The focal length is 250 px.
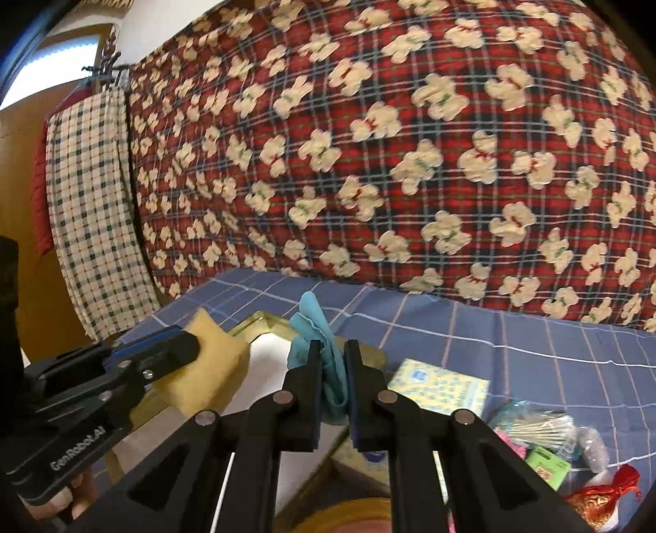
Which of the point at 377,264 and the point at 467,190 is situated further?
the point at 377,264

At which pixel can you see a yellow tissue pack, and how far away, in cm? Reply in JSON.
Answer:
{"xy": [441, 386], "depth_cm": 19.5}

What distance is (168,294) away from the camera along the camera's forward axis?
820mm

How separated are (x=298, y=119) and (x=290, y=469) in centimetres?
46.3

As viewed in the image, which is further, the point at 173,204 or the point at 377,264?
the point at 173,204

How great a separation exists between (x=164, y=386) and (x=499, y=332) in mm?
408

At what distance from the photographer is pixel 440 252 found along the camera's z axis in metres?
0.37

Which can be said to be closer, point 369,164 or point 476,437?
point 476,437

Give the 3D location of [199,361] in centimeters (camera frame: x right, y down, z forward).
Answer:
(-7.6, 4.5, 12.6)

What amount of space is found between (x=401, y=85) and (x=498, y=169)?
7.12 inches

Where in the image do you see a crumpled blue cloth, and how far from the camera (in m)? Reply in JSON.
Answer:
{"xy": [316, 328], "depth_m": 0.121}

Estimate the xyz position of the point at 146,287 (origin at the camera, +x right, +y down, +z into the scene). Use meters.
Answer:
(-0.724, 0.020, 0.797)

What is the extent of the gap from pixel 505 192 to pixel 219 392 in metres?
0.40

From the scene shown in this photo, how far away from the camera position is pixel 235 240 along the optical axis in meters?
0.60

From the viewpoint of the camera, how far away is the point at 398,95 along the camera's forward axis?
27.5 cm

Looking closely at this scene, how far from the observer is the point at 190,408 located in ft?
0.36

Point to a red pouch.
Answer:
[603, 496]

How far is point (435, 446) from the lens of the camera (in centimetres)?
6.3

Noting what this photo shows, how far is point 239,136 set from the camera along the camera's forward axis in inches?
16.53

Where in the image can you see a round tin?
(349, 517)

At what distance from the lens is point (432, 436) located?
6.3cm
